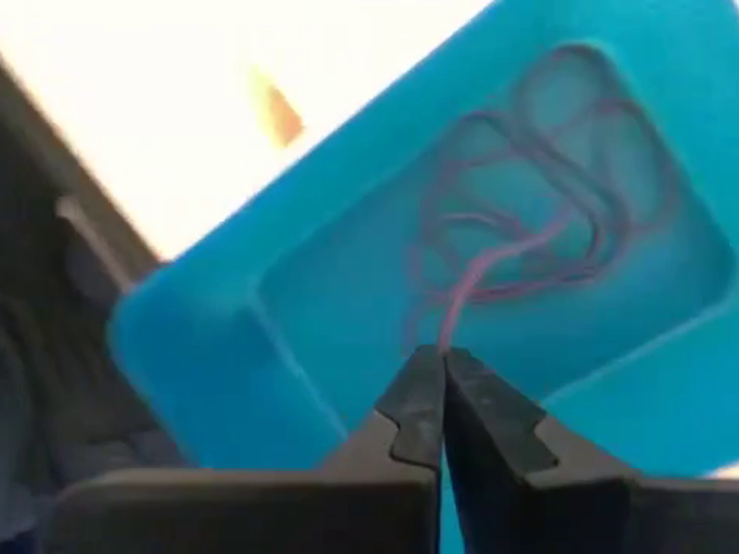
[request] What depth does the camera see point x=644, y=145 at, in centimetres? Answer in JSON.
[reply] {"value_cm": 16.3}
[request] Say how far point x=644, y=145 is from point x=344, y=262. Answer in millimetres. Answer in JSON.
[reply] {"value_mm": 117}
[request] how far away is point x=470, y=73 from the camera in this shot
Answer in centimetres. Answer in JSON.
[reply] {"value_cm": 15.3}
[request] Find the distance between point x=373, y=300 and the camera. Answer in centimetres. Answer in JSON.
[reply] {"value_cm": 20.2}
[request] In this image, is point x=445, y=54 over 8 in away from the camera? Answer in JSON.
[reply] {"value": false}
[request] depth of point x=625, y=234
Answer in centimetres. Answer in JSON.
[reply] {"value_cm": 17.0}
